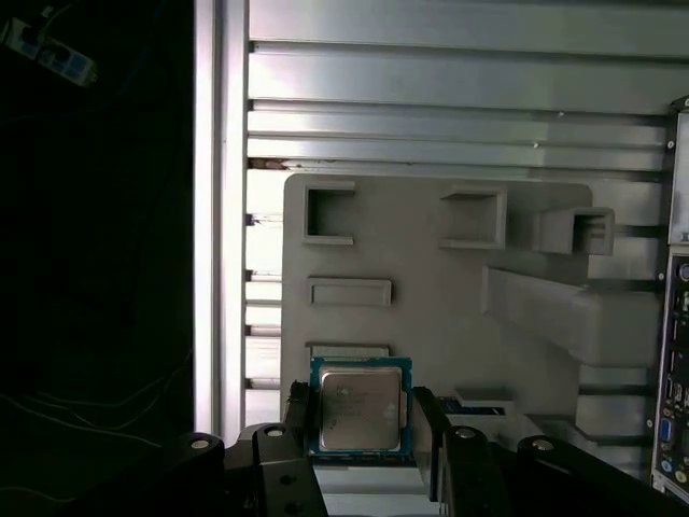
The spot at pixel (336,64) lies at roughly 29.4 cm from the camera.
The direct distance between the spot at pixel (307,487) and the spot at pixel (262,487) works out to 1.0 cm.
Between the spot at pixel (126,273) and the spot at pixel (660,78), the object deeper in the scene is the spot at pixel (126,273).
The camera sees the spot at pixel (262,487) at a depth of 9.0 cm.
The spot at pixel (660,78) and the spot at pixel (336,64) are 22.9 cm apart.
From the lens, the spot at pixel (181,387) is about 116.9 cm away.
